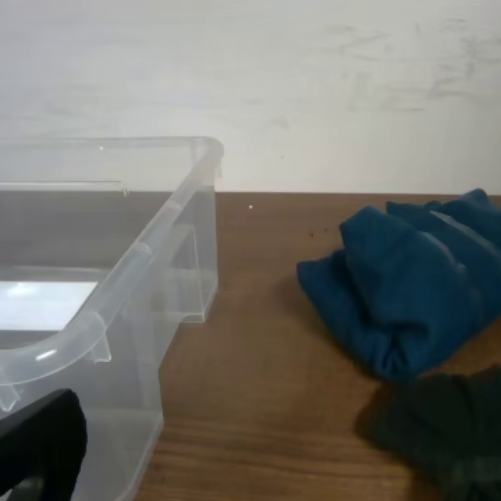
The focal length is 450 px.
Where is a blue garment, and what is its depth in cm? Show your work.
Location: (436, 265)
Opposite edges: (381, 212), (478, 332)
Span in the image = sqrt((478 - 381)**2 + (332 - 212)**2) = 154 px
Real span ~ 11.4 cm
Distance = focal length * real span / span in the image = 450 * 11.4 / 154 = 33.3 cm
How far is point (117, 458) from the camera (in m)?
0.24
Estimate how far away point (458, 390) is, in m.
0.27
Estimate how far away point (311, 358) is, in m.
0.35
